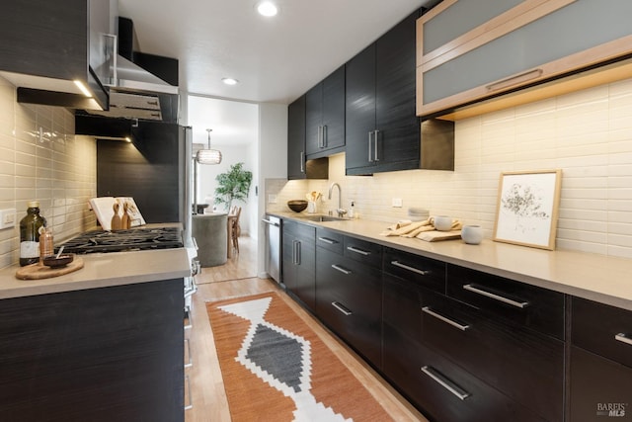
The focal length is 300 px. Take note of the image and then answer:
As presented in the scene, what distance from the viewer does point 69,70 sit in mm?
1111

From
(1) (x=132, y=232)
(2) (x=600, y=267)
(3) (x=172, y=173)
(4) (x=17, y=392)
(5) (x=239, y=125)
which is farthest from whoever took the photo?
(5) (x=239, y=125)

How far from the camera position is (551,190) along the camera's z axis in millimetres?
1584

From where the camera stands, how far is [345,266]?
2312 millimetres

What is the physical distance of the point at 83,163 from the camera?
7.58 feet

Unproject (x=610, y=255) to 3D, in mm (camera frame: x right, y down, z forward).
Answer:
(1353, 204, 1391)

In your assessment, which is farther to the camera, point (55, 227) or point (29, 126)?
point (55, 227)

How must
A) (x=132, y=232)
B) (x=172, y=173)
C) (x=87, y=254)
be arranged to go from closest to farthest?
(x=87, y=254)
(x=132, y=232)
(x=172, y=173)

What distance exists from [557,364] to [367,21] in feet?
7.37

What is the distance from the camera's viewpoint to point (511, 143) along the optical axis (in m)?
1.80

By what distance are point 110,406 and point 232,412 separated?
713mm

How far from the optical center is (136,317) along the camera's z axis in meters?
1.14

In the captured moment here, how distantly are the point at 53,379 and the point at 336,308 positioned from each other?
176 centimetres

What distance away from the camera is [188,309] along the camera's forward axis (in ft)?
9.00

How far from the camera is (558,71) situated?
51.1 inches

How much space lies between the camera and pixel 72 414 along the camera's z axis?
1.07 meters

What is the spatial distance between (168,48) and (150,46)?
144 millimetres

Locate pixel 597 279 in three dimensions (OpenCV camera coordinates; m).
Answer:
(0.95, 0.23, 1.02)

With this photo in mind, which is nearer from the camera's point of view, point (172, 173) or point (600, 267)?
point (600, 267)

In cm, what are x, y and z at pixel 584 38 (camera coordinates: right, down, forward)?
(108, -70, 122)

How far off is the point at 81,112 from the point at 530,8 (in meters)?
2.62

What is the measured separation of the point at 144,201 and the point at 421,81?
2604 mm

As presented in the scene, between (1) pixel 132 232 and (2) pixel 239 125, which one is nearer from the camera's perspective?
(1) pixel 132 232
